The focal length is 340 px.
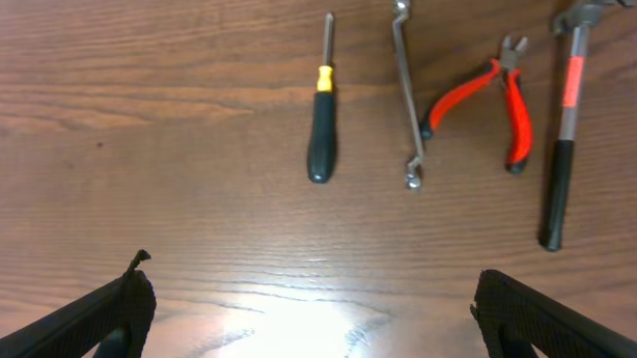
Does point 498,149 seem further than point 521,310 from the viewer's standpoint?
Yes

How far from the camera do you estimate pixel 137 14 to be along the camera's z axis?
1.074 ft

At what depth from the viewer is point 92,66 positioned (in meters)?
0.332

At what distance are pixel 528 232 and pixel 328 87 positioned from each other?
194mm

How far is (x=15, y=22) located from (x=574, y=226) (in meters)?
0.567

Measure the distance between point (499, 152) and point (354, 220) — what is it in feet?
0.418

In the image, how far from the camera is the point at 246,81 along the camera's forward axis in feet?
1.000

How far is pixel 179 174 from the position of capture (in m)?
0.310

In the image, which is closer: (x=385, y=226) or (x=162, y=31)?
(x=385, y=226)

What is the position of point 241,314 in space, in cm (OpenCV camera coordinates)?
(-6.8, 11.9, 29.4)

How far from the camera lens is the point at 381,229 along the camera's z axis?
27.9 cm

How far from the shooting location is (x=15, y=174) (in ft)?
1.113

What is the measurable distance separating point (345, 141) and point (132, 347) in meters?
0.228

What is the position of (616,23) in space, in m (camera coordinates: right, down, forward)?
(0.229, -0.119, 0.260)

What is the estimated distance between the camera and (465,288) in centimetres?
26.7

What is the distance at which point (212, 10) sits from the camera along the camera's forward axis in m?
0.314

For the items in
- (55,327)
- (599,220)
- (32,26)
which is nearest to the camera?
(55,327)

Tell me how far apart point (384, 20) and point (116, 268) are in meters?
0.334

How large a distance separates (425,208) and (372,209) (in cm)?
4.2

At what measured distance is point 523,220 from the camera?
263 millimetres

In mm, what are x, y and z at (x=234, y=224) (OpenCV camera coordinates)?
(-74, 41, 299)

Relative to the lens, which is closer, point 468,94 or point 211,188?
point 468,94

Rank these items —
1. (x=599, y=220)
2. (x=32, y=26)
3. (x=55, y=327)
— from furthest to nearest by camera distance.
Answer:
(x=32, y=26)
(x=599, y=220)
(x=55, y=327)
